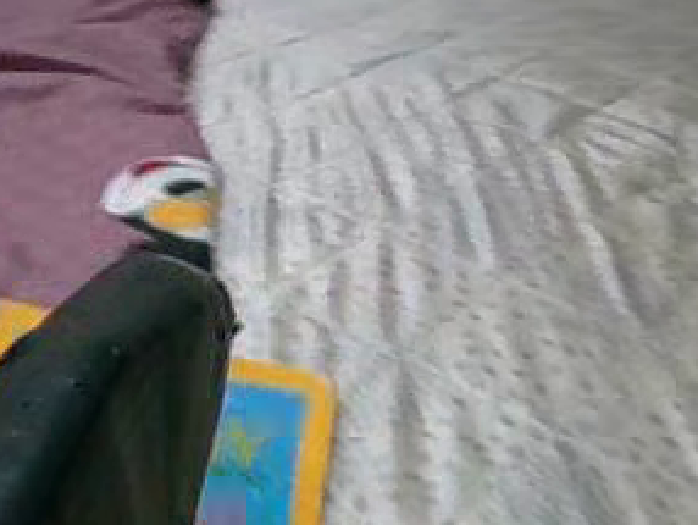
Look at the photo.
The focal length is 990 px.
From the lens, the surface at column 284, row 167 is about seventy-one centimetres away.
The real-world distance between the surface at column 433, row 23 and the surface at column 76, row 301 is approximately ninety-three centimetres.
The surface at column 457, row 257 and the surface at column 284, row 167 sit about sixteen centimetres from each other.
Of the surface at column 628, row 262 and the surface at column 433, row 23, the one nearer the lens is the surface at column 628, row 262.
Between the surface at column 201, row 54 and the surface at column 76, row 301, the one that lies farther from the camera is the surface at column 201, row 54.
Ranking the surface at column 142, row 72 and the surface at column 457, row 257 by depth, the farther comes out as the surface at column 142, row 72.
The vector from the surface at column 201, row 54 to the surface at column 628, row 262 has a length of forty-four centimetres.
